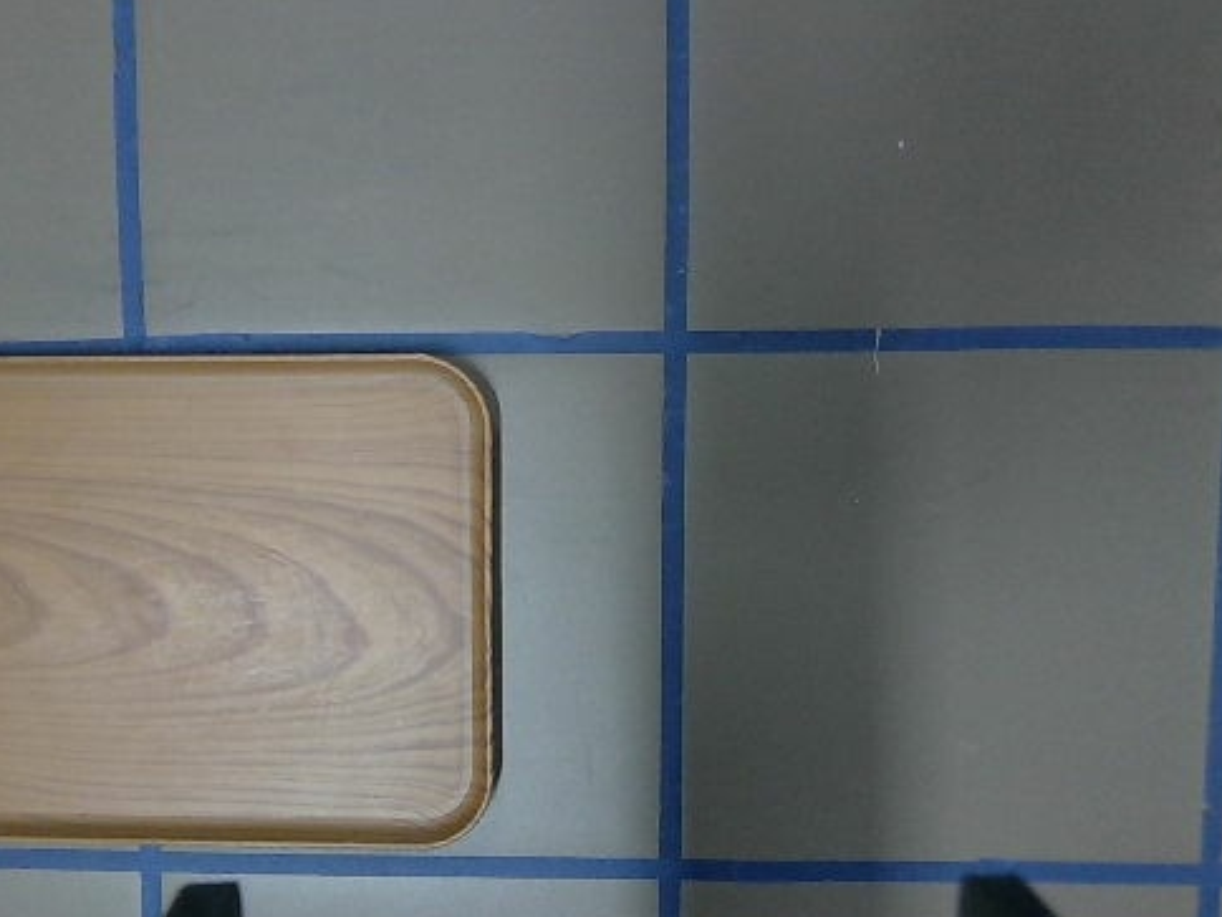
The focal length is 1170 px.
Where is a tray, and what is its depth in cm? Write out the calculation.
Pixel: (155, 597)
Opposite edges: (154, 360), (157, 845)
Size in pixels = √((157 - 154)² + (845 - 360)²) = 485 px
True size ≈ 22.5 cm
Depth = focal length · true size / size in pixels = 1170 · 22.5 / 485 = 54.3 cm
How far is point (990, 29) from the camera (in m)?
0.496
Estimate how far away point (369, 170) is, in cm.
51.5
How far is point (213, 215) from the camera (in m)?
0.520
